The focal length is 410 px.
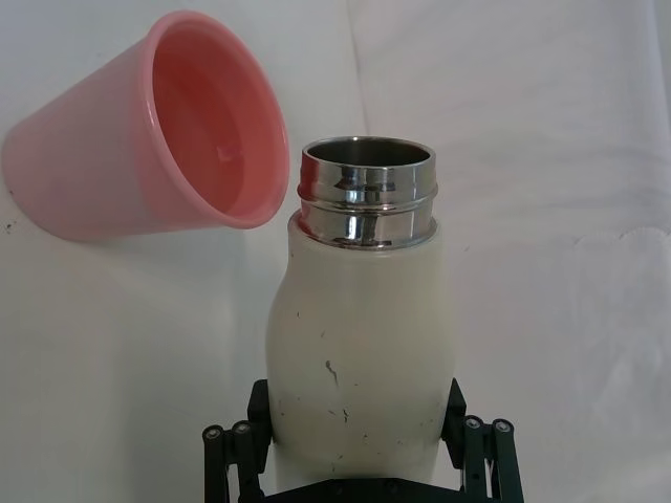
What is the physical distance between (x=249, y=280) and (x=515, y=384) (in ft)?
1.13

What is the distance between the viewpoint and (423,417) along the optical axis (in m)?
0.14

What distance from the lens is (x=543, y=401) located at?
1.463 feet

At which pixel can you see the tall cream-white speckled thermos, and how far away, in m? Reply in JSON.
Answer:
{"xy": [362, 335], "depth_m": 0.123}

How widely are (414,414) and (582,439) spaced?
1.320 ft

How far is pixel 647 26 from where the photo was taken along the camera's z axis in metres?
0.38

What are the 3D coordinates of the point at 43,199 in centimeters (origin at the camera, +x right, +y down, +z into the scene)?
(-10.0, -2.0, 13.9)

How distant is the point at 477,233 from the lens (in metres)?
0.46

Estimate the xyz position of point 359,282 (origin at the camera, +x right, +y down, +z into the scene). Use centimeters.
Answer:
(0.6, 0.7, 11.9)

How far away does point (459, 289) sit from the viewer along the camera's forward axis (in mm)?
475

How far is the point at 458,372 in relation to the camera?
484 millimetres

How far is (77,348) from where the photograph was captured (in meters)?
0.16

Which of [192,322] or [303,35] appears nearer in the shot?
[192,322]

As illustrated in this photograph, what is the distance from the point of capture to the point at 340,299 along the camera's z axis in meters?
0.12

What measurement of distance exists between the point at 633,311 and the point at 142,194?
0.46 m

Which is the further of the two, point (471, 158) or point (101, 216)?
point (471, 158)

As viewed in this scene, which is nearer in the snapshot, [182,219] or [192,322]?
[182,219]
